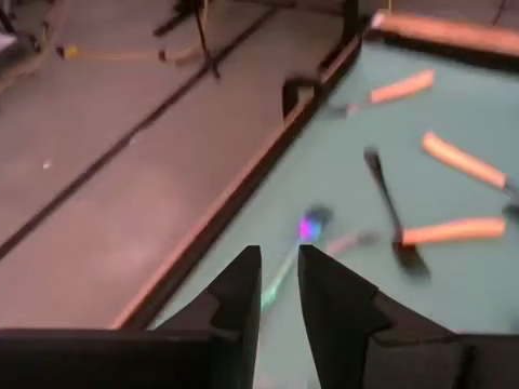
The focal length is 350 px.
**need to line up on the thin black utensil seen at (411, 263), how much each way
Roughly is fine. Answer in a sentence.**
The sideways and vertical offset from the gripper's axis to the thin black utensil seen at (411, 263) is 0.17 m right and 0.14 m down.

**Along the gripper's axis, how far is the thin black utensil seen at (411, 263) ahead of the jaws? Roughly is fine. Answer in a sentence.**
For the fingertips to be even with the thin black utensil seen at (411, 263), the arm must advance 0.24 m.

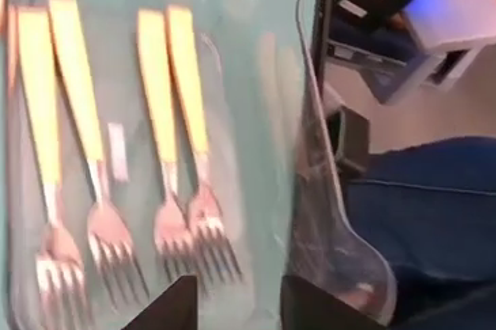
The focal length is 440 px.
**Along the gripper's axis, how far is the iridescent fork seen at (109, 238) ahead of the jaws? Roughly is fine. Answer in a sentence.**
For the fingertips to be even with the iridescent fork seen at (109, 238), the arm must advance 0.15 m.

